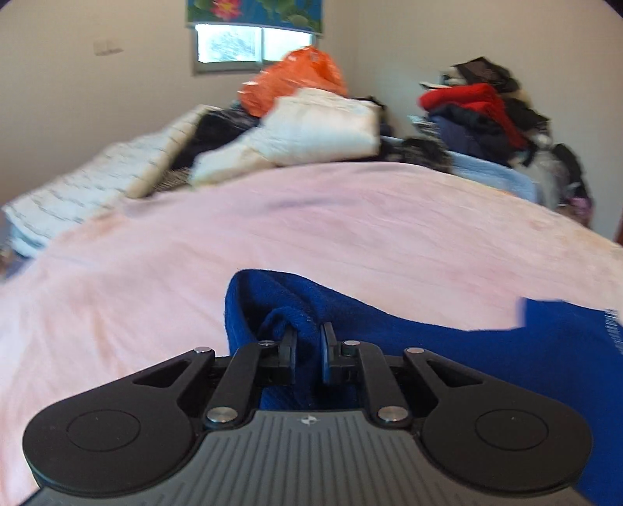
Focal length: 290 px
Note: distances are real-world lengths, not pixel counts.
(1) dist pixel (457, 187) to pixel (155, 185)? No need to be exact. Write numbers in words.
Solution: Seven hundred seventeen millimetres
(2) the depth at pixel (263, 20)? No need to be exact. Write numbers in words.
Solution: One thousand six hundred fifty-nine millimetres
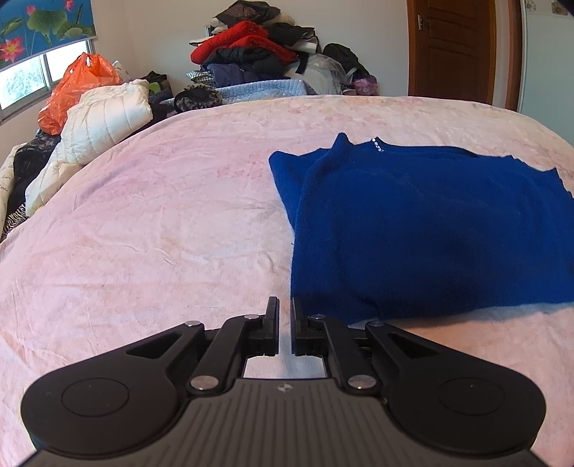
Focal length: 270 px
(3) dist pixel (222, 281) to pixel (113, 155)? No need to be exact. Write numbers in words.
Solution: Five hundred six millimetres
(4) the depth at pixel (222, 281)? No need to be exact. Write numbers in words.
Solution: Two hundred twenty millimetres
